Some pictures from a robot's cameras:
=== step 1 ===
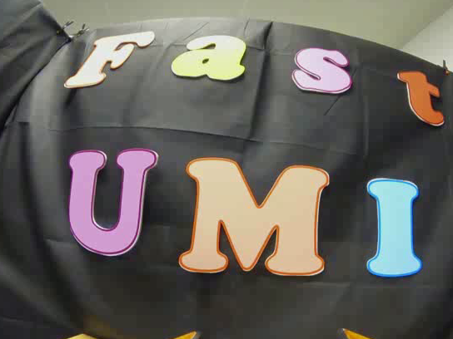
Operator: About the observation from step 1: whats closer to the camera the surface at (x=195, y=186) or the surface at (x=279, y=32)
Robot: The surface at (x=195, y=186) is nearer.
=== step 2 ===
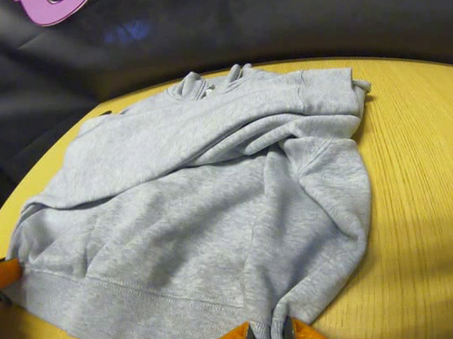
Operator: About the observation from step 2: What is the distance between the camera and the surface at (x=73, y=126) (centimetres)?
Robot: 67.5 centimetres, roughly.
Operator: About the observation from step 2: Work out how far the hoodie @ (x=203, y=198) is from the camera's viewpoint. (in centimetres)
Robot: Estimated at 20.5 centimetres.
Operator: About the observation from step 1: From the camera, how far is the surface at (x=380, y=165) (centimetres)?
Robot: Estimated at 70.5 centimetres.
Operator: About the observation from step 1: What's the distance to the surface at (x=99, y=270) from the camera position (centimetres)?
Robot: It's about 62.5 centimetres away.
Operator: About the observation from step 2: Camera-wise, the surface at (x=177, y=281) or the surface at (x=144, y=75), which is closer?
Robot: The surface at (x=177, y=281).
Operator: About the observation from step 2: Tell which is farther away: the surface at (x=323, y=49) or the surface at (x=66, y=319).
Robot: The more distant is the surface at (x=323, y=49).
